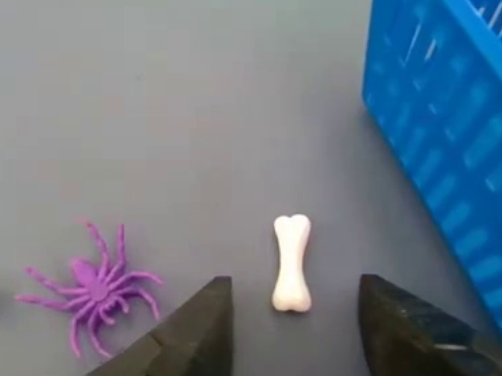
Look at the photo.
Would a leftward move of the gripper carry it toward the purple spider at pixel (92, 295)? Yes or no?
Yes

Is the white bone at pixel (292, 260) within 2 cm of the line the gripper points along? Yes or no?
Yes

